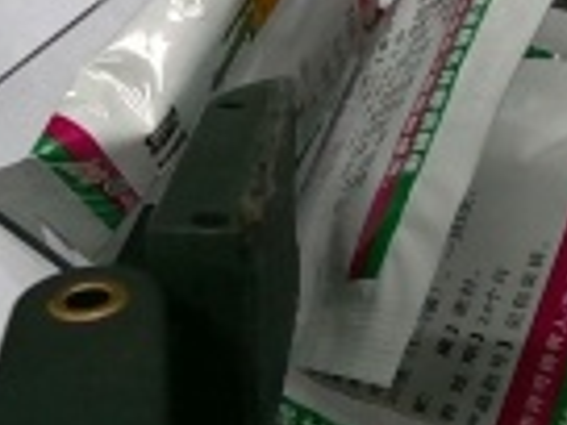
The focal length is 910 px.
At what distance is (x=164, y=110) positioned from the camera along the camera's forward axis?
0.419 feet

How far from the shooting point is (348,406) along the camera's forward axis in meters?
0.11

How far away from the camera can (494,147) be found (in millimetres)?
134

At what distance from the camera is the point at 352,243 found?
0.11m

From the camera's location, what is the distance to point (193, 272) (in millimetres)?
72

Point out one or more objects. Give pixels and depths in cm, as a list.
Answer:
- sachets (464, 43): 10.7 cm

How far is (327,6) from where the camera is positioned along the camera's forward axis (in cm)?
14.0

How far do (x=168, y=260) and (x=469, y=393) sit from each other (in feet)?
0.21

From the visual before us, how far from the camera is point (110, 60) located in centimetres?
13.0

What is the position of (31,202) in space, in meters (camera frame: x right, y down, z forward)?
(-0.033, -0.002, 0.124)

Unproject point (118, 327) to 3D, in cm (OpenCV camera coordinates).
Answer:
(-1.1, 0.8, 6.7)

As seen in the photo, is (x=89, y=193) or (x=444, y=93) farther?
(x=89, y=193)

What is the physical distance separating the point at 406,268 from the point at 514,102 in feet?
0.15

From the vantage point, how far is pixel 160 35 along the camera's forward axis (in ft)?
0.43

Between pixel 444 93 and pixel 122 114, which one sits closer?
pixel 444 93

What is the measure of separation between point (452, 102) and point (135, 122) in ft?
0.15
